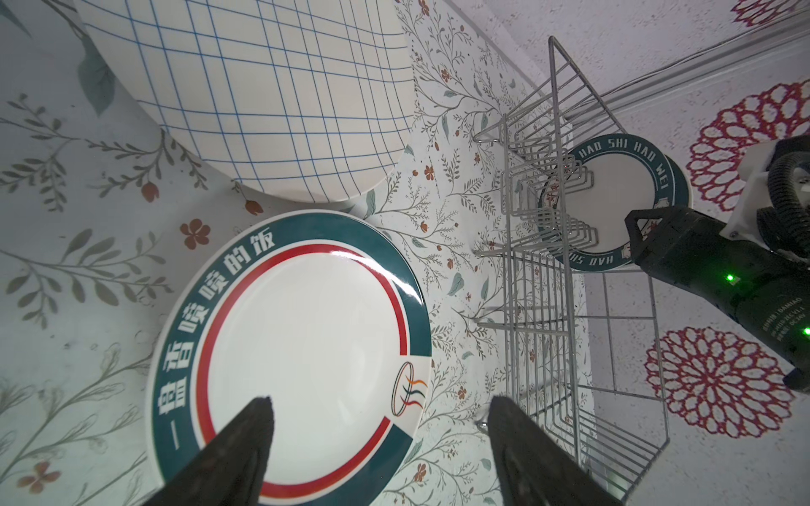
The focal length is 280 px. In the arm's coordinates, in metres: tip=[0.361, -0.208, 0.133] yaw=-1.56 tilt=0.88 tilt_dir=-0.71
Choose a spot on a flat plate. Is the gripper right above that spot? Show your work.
Flat plate: at (307, 342)
Where the gripper would land: (270, 353)
Offset right in the image: about 0.026 m
Offset up in the image: about 0.005 m
Image right, in the arm's axes = (cos(yaw), sin(yaw)) = (cos(-1.56), sin(-1.56)) = (0.011, -1.000)
Image up, in the arm's axes = (-sin(yaw), cos(yaw)) = (1.000, 0.011)
Move = offset right * image right + offset up * image up = 0.026 * (0.011, -1.000) + 0.005 * (1.000, 0.011) = (0.005, -0.026) m
New position = tip + move = (0.361, -0.208) + (0.005, -0.026) = (0.366, -0.234) m
Length of the move = sqrt(0.005^2 + (-0.026)^2) = 0.026 m
Lined up (within 0.02 m)? 0.026 >= 0.02, so no
